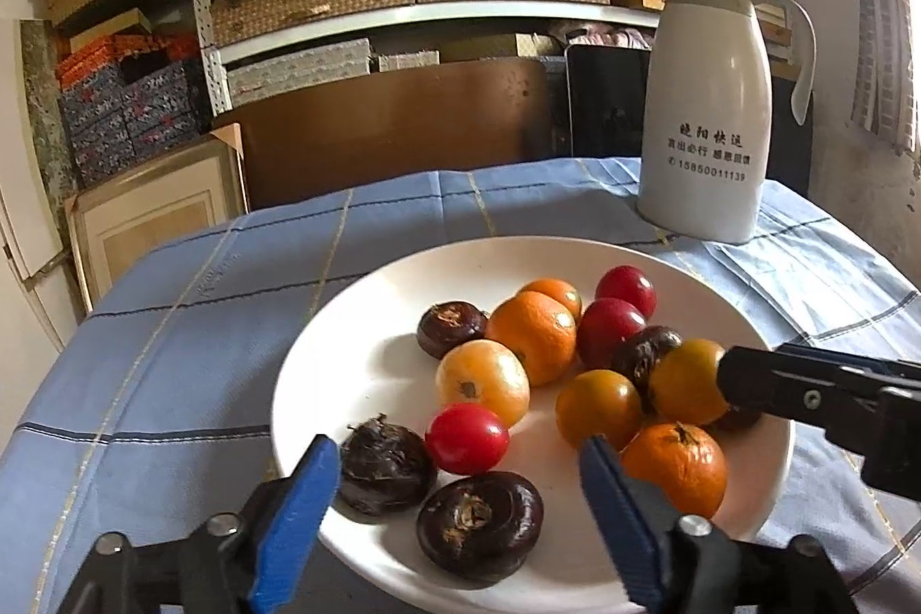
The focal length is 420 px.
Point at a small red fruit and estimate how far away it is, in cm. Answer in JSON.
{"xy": [465, 436], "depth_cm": 15.2}
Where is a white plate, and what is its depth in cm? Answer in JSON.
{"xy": [355, 365], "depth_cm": 23.4}
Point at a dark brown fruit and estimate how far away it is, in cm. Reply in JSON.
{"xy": [477, 529], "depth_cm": 13.4}
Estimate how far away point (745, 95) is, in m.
0.270
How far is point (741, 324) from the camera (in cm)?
20.1
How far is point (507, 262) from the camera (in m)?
0.296
